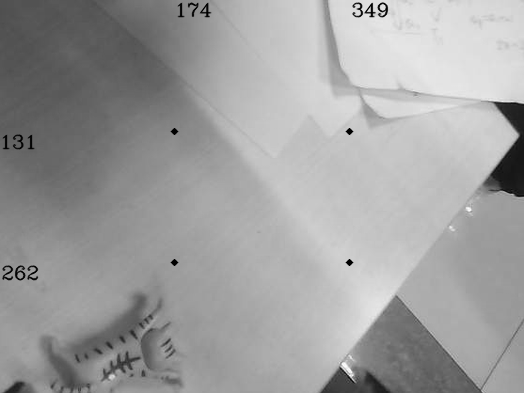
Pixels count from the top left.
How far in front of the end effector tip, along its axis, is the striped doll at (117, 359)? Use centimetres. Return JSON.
{"answer_cm": 6.7}
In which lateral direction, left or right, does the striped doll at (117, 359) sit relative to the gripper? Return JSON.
{"answer": "left"}
